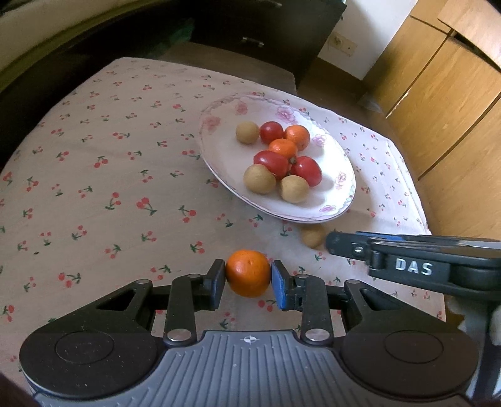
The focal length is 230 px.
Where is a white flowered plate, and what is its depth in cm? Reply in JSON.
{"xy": [227, 157], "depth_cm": 23.8}
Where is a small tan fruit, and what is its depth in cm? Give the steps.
Pixel: (258, 178)
Edges: (247, 168), (269, 191)
Apparent span = √((269 - 247)² + (191 - 168)²) = 32 px
Physical span ≈ 3.0 cm
Depth = focal length · physical span / apparent span = 230 · 3.0 / 32 = 21.6 cm
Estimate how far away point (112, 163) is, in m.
0.193
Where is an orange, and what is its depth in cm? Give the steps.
Pixel: (247, 267)
Edges: (248, 250), (248, 296)
Apparent span = 296 - 250 = 46 px
Physical span ≈ 3.1 cm
Depth = focal length · physical span / apparent span = 230 · 3.1 / 46 = 15.5 cm
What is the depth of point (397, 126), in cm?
89.4
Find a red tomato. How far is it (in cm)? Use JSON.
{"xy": [307, 168], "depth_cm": 23.7}
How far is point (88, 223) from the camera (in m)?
0.158
